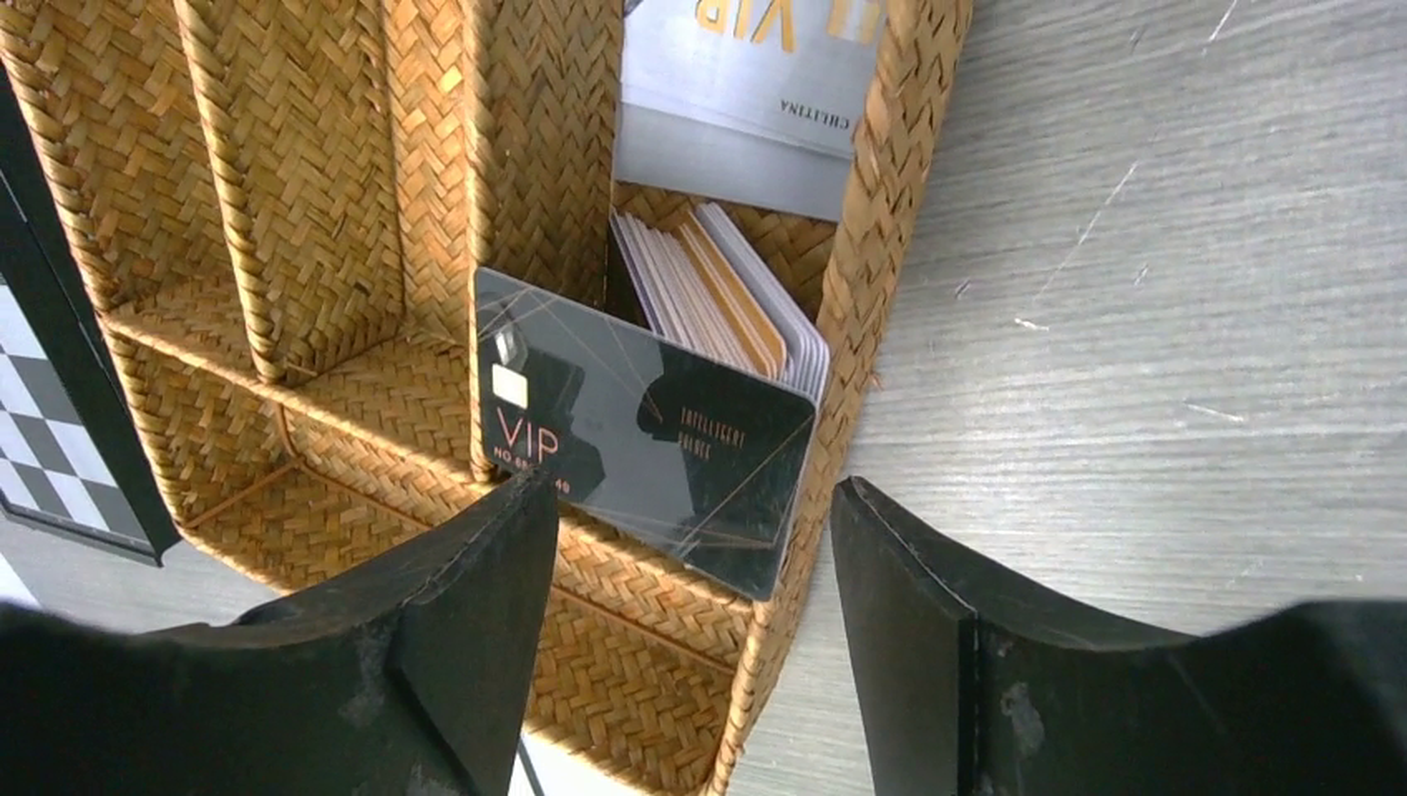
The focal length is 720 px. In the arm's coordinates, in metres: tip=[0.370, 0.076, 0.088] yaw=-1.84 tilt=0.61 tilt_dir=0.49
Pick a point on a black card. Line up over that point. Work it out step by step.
Black card: pixel (666, 435)
Where the gripper would land: (700, 473)
Offset right in the image ≈ -0.008 m
Offset up in the image ≈ 0.007 m
Image right, in the arm's axes = (cos(yaw), sin(yaw)) = (cos(-1.84), sin(-1.84)) = (-0.266, -0.964)
Image up, in the arm's axes = (-sin(yaw), cos(yaw)) = (0.964, -0.266)
Move = offset right · image right + offset up · image up = -0.008 · (-0.266, -0.964) + 0.007 · (0.964, -0.266) = (0.009, 0.006) m
Target = tip + move = (0.370, 0.076) + (0.009, 0.006) = (0.379, 0.082) m
Distance to move = √(0.009² + 0.006²) = 0.011 m
Lined up to begin with (within 0.02 m)? 0.011 < 0.02, so yes
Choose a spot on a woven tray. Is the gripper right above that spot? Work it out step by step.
Woven tray: pixel (306, 153)
Where the gripper would land: (700, 473)
Offset right in the image ≈ -0.143 m
Offset up in the image ≈ 0.054 m
Image right, in the arm's axes = (cos(yaw), sin(yaw)) = (cos(-1.84), sin(-1.84)) = (-0.266, -0.964)
Image up, in the arm's axes = (-sin(yaw), cos(yaw)) = (0.964, -0.266)
Move = offset right · image right + offset up · image up = -0.143 · (-0.266, -0.964) + 0.054 · (0.964, -0.266) = (0.090, 0.123) m
Target = tip + move = (0.370, 0.076) + (0.090, 0.123) = (0.460, 0.199) m
Distance to move = √(0.090² + 0.123²) = 0.152 m
Lined up (within 0.02 m)? 0.152 ≥ 0.02, so no
